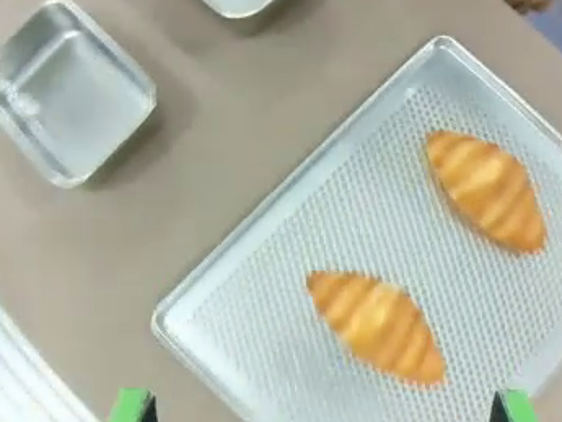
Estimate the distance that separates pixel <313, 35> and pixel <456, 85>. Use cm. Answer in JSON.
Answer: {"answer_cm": 15.2}
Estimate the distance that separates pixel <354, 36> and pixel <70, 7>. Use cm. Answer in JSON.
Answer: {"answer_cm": 28.7}
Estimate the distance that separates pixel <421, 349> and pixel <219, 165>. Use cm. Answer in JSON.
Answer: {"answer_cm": 25.3}
